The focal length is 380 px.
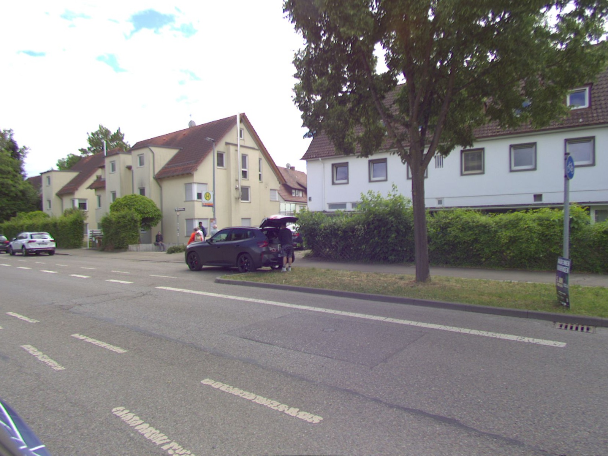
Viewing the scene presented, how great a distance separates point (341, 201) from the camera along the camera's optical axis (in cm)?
2576

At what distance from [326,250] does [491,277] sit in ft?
23.2

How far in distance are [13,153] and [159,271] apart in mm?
50728

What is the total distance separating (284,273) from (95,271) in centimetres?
907

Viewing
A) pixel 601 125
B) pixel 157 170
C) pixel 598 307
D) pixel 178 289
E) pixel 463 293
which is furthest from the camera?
pixel 157 170

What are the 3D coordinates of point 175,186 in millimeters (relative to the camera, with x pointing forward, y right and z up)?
(31447, -10623, 3357)

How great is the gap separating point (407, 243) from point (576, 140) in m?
12.2

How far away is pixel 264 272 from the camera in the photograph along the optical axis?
13.2 meters

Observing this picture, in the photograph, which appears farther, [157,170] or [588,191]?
[157,170]

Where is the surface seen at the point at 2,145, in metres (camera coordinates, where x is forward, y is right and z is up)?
(52.19, -41.27, 10.98)

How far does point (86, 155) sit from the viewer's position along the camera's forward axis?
55.6 meters

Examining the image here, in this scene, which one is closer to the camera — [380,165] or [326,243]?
[326,243]

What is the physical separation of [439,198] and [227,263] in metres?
14.3

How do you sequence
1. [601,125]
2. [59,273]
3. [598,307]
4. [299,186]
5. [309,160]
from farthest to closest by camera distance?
[299,186] → [309,160] → [601,125] → [59,273] → [598,307]

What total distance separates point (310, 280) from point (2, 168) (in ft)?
177

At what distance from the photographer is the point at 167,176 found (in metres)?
31.4

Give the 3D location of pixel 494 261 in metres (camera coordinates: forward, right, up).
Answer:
(12.16, 6.15, -1.05)

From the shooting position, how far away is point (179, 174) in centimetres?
3036

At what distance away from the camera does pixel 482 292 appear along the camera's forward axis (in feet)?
26.5

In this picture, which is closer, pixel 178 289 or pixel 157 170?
pixel 178 289

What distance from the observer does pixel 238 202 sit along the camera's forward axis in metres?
32.8

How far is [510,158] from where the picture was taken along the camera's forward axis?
20.5 meters

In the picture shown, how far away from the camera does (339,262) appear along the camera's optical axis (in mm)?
15579
